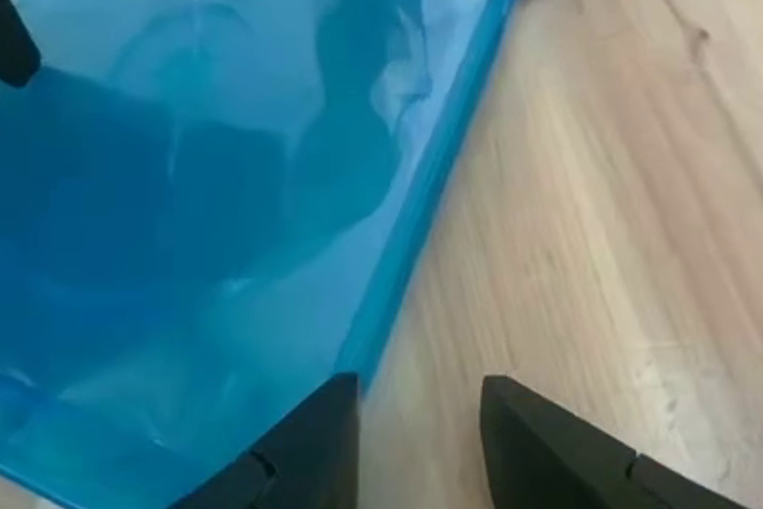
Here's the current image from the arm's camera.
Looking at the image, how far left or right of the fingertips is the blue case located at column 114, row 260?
6.8 centimetres to the left
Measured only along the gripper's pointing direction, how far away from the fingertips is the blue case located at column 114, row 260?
4.2 centimetres
